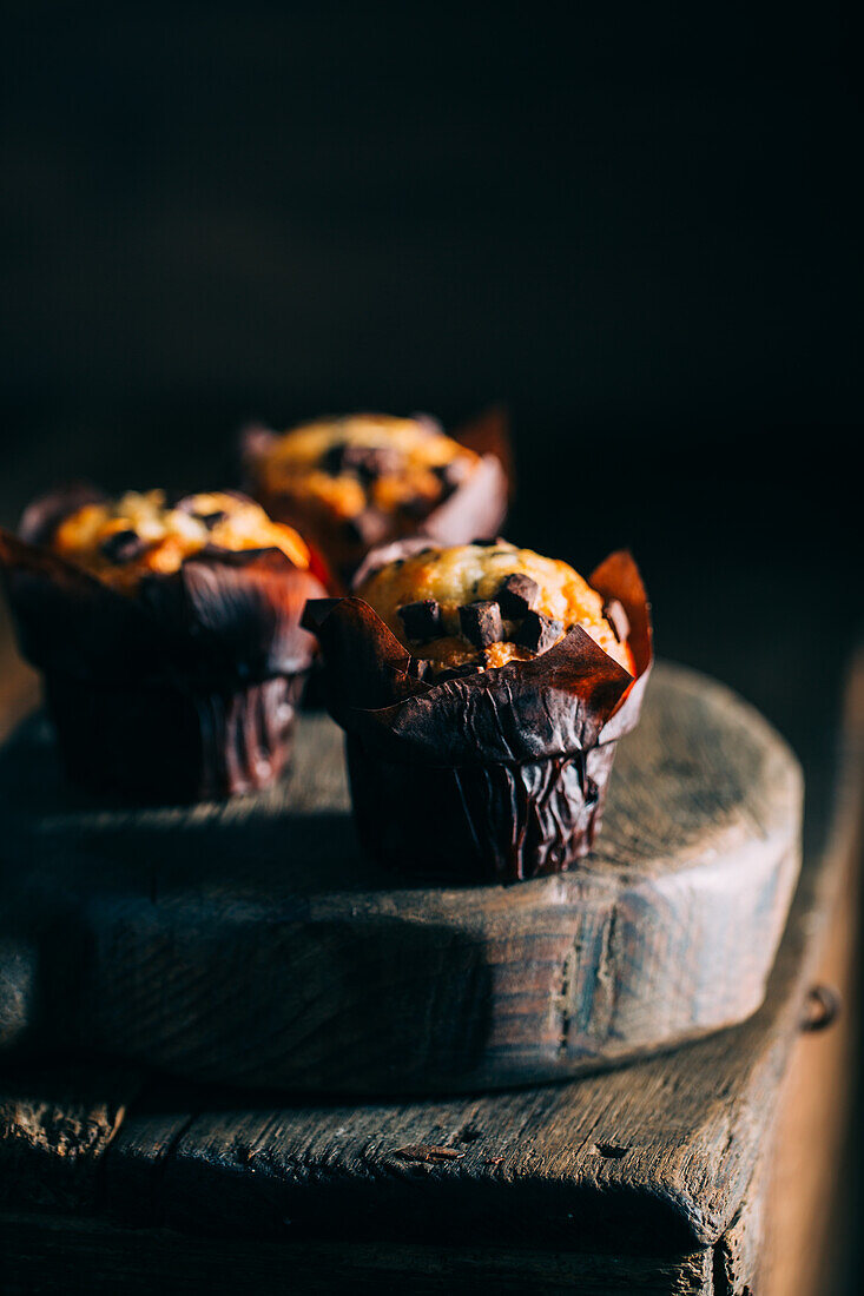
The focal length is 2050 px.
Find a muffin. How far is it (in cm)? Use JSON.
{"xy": [485, 702], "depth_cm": 46.5}
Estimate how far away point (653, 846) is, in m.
0.515
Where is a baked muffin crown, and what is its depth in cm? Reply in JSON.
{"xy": [489, 607], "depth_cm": 47.7}
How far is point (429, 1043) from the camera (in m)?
0.489
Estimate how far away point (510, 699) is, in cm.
46.5
